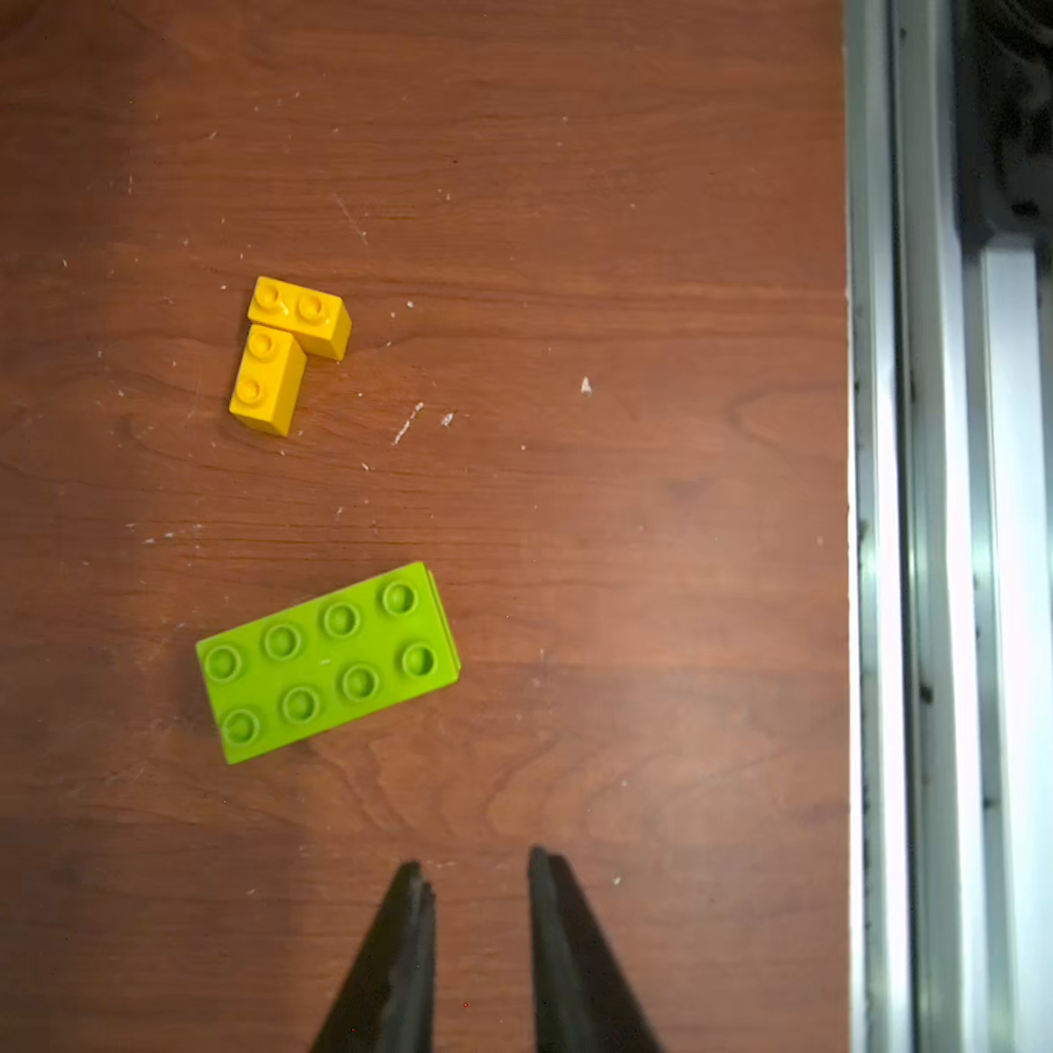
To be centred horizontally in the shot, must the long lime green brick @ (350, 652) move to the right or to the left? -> Right
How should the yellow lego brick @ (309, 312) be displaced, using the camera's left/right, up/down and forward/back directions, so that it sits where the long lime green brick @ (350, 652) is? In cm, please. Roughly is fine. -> Right: 2 centimetres, down: 11 centimetres, back: 4 centimetres
